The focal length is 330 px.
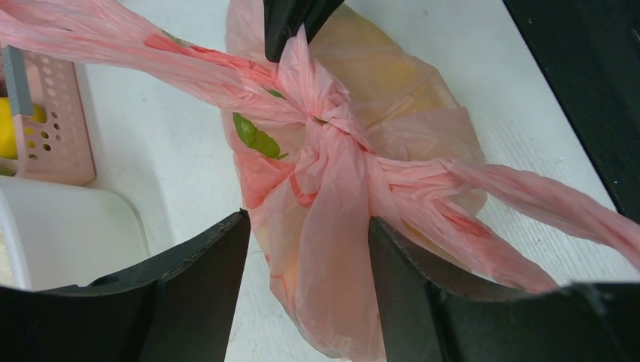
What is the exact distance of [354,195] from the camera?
0.504 feet

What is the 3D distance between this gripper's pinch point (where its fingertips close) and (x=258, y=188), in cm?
7.4

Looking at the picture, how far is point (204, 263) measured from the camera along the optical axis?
9.6cm

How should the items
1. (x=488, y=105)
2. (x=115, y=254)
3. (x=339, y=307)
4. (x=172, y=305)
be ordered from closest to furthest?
(x=172, y=305), (x=339, y=307), (x=488, y=105), (x=115, y=254)

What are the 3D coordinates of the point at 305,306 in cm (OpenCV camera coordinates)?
(-0.6, 5.8, 15.6)

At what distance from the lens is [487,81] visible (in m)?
0.271

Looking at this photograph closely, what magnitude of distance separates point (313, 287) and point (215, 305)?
2.36 inches

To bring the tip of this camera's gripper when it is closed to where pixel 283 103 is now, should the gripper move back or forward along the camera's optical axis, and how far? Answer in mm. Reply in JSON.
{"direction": "forward", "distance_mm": 37}

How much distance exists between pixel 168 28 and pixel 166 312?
39.9cm

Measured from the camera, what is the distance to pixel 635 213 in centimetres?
23.5

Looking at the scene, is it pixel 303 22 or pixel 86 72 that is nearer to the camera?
pixel 303 22

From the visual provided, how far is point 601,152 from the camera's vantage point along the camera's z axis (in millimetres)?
244

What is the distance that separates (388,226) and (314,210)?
40 mm

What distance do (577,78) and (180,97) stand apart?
37.6cm

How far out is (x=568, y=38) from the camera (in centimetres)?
25.4

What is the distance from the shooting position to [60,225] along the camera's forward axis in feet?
0.883

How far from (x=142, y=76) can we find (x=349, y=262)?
36.2 centimetres

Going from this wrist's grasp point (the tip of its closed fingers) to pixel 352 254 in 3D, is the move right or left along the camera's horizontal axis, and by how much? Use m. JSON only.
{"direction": "right", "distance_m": 0.022}

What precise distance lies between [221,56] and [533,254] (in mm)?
266

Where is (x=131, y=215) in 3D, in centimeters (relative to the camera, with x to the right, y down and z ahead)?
(-20.8, 3.4, 36.2)

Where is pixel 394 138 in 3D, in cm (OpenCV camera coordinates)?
(4.6, -2.9, 19.9)

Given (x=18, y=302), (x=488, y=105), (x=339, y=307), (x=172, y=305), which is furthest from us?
(x=488, y=105)

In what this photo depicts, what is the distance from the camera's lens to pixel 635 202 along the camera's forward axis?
0.773 feet

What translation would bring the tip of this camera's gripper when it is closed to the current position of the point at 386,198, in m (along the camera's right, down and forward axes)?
(0.037, -0.011, 0.003)

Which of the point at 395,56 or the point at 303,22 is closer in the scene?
the point at 303,22

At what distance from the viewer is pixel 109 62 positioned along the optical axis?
0.538 feet
